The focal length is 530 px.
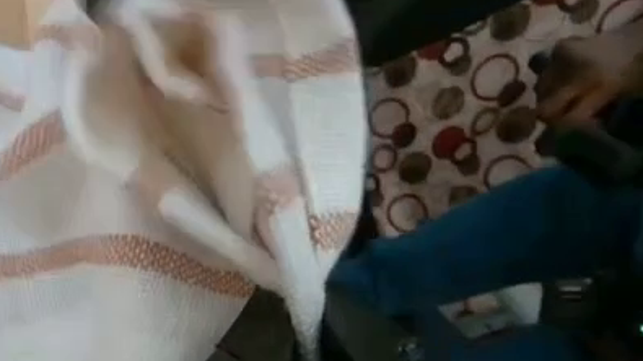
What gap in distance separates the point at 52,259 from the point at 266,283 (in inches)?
3.07

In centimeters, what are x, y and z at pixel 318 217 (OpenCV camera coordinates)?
(-0.1, 0.7, 10.2)

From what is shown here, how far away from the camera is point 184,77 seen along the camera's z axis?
11.7 cm

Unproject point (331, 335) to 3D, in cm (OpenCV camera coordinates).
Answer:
(0.1, 2.4, 7.9)

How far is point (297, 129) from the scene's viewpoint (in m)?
0.108

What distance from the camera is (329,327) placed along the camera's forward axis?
81 mm

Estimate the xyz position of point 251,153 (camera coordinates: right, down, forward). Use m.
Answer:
(-0.014, -0.005, 0.105)

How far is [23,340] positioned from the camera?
136 mm

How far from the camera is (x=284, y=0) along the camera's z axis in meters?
0.117

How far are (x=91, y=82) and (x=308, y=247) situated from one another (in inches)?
2.94

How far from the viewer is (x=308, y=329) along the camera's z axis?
0.088 metres

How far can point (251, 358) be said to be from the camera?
0.225ft

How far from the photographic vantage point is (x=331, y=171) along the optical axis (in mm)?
105

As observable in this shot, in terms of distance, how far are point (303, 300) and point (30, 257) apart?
0.096 m

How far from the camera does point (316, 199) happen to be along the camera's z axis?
0.103 m
